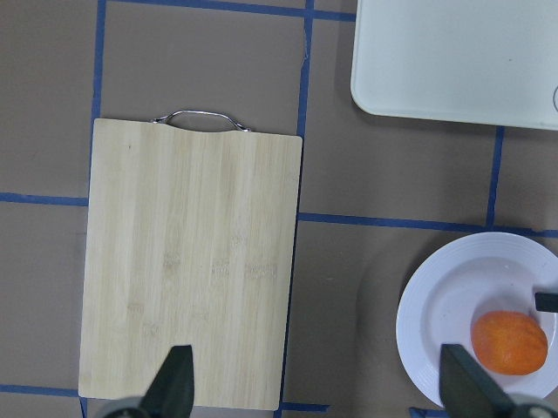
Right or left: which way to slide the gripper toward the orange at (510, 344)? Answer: right
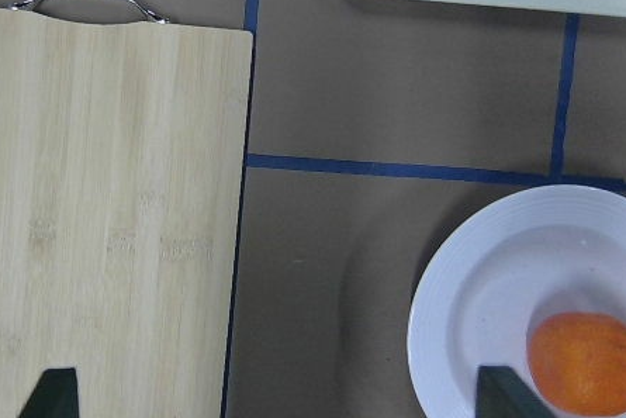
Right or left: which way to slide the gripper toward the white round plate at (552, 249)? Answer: right
